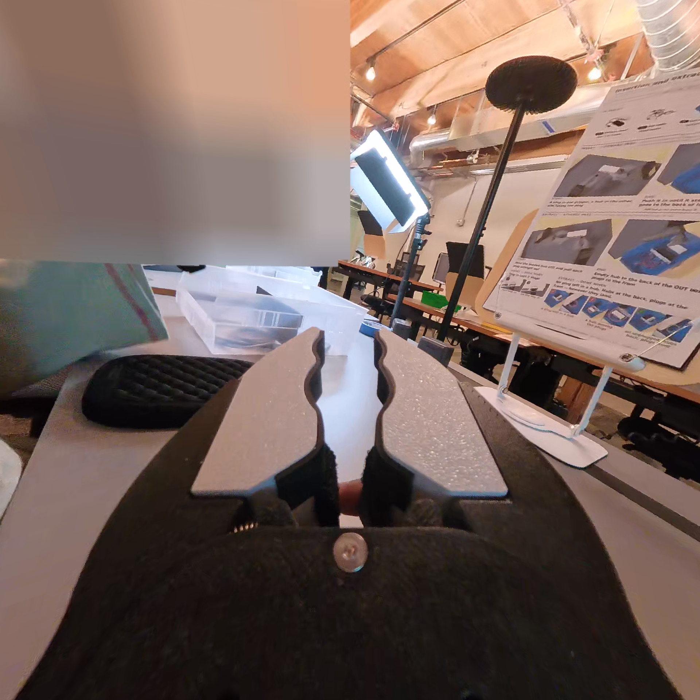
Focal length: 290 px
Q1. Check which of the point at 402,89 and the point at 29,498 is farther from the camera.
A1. The point at 402,89.

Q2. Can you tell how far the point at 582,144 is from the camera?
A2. 52 centimetres.

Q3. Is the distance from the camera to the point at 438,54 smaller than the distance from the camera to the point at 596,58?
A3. No.

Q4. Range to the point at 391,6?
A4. 259 centimetres.

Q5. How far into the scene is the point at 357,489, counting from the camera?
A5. 24 centimetres.

